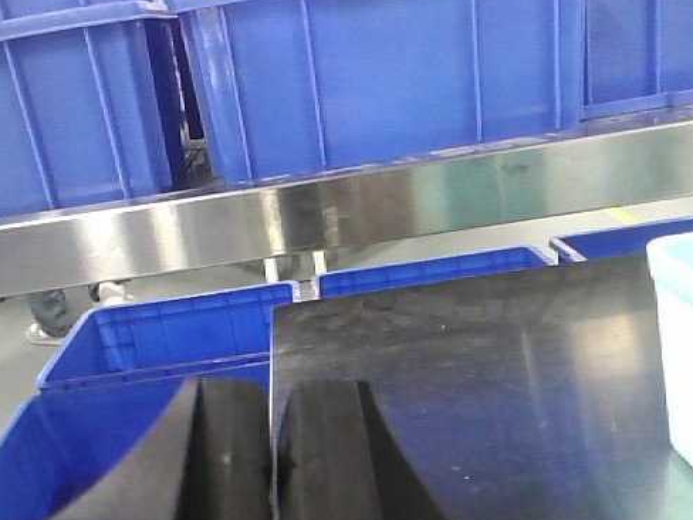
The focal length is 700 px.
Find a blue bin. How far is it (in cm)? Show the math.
Pixel: (352, 64)
Edge pixels: (196, 89), (584, 28)
Size in pixels = sqrt((584 - 196)^2 + (89 - 28)^2) = 393 px
Physical size: about 32.4 cm
Depth = focal length * physical size / size in pixels = 700 * 32.4 / 393 = 57.7 cm
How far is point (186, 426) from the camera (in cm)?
9.8
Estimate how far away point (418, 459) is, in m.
0.38
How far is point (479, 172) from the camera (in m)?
0.55
